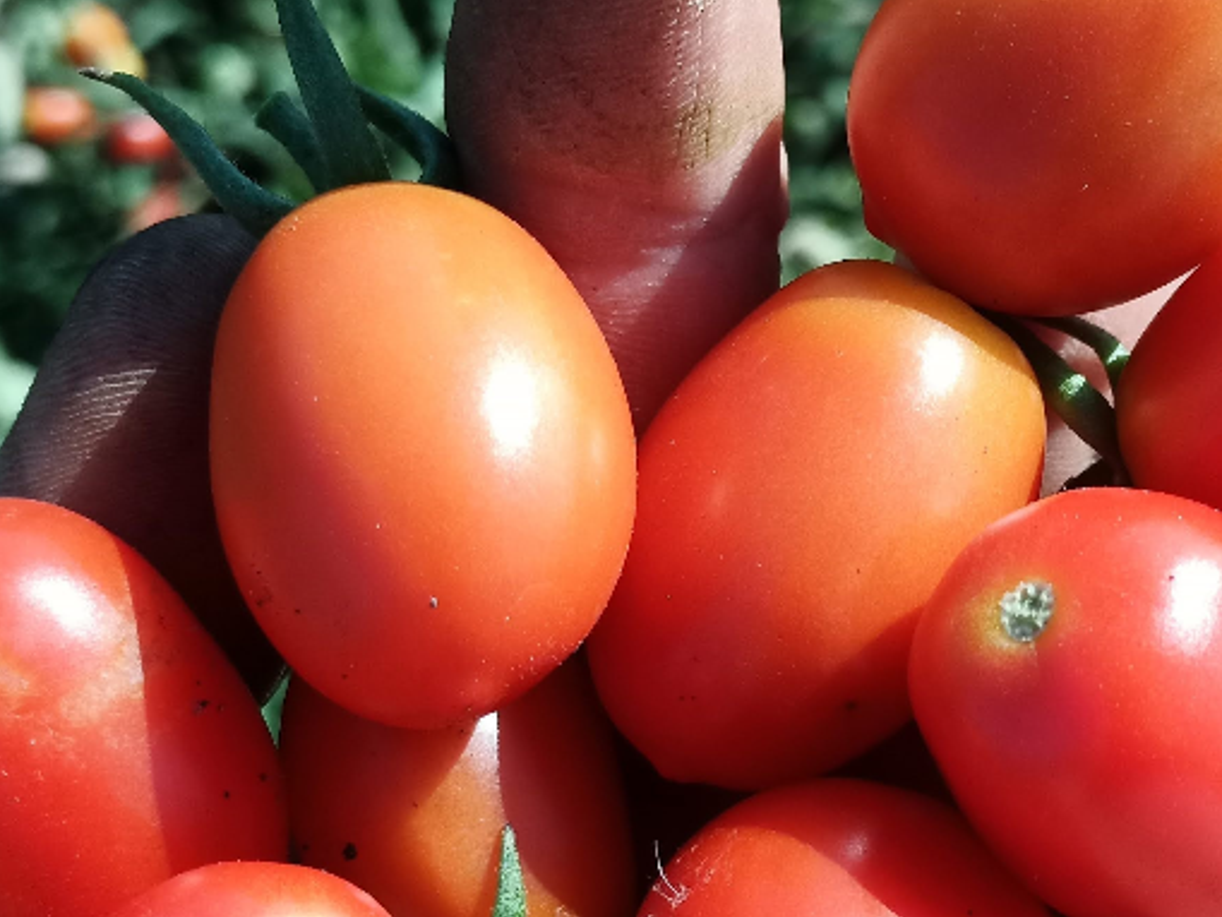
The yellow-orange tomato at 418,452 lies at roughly 0.15 meters from the camera.
